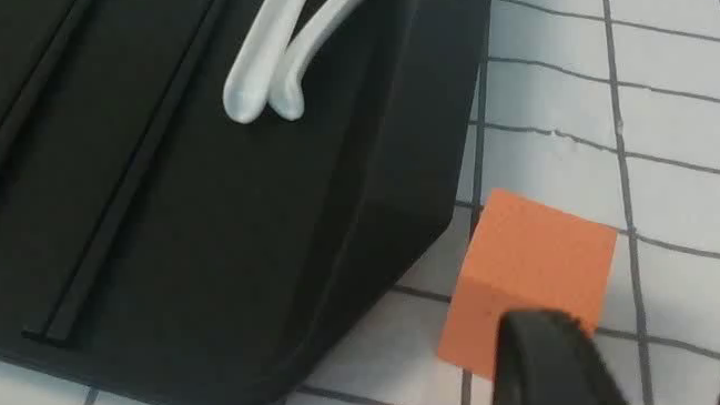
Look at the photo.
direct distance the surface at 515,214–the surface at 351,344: 5.1 cm.
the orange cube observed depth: 24.1 cm.
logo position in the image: Not in this picture.
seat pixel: Not visible.
